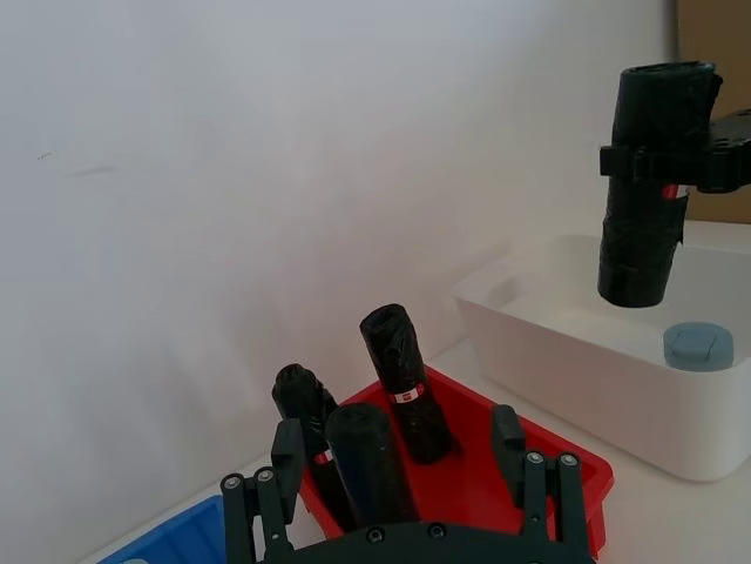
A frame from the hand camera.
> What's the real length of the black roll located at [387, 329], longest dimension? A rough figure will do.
6 in
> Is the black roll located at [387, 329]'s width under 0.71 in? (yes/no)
no
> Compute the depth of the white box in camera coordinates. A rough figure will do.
15 in
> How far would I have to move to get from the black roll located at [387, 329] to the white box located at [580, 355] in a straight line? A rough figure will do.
6 in
